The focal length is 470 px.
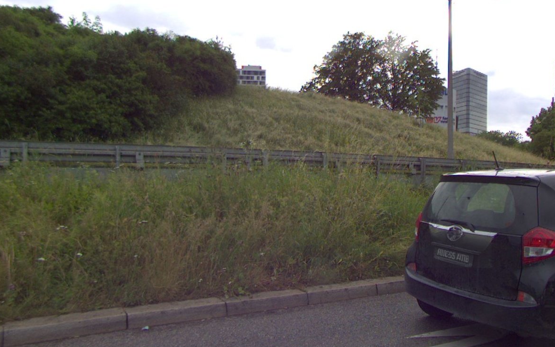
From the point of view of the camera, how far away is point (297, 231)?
6231 mm

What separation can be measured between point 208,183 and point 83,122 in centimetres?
1688

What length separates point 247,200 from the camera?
22.0ft

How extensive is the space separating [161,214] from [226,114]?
23.3 m

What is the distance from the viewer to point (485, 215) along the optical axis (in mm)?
4045

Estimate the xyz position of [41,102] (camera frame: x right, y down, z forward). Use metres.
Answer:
(-10.61, -3.06, 21.21)

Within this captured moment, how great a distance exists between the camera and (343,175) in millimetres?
9340

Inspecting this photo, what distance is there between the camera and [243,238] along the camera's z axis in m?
5.89

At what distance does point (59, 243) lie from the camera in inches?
212

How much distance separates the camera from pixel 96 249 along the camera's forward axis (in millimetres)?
5311

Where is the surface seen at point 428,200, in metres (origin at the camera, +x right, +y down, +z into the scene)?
(1.42, 0.25, 4.35)

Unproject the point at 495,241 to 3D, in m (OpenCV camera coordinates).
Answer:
(1.84, 0.55, 3.88)

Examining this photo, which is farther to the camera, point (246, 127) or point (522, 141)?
point (522, 141)

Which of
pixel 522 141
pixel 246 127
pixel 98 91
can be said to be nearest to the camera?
pixel 98 91

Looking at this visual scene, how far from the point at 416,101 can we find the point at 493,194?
41886mm

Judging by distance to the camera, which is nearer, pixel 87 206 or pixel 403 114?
pixel 87 206

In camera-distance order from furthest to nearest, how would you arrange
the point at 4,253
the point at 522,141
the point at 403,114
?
the point at 522,141
the point at 403,114
the point at 4,253

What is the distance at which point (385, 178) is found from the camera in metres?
8.37

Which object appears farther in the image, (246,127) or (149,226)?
(246,127)

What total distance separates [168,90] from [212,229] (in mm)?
21786

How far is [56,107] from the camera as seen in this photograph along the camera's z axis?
20.9 meters

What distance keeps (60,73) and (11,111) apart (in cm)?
275

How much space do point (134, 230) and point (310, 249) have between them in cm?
226
